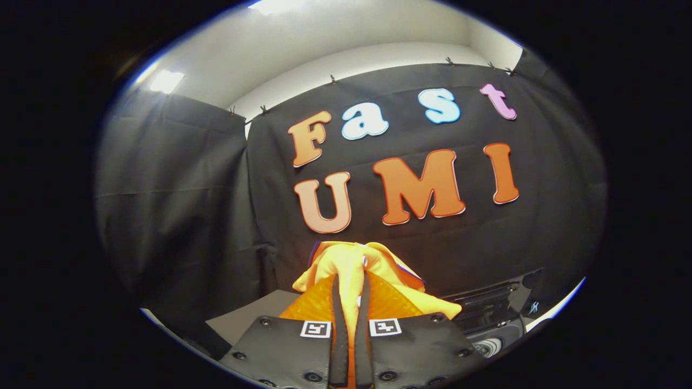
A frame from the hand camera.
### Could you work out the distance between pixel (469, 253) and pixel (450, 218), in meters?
roughly 0.223 meters

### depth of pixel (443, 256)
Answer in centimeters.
roughly 66.3 centimeters

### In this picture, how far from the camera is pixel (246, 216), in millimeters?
roughly 860 millimeters

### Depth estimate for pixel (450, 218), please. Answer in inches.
roughly 25.9 inches

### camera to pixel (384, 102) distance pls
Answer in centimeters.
roughly 78.6 centimeters

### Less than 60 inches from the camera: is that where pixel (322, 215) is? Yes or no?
yes

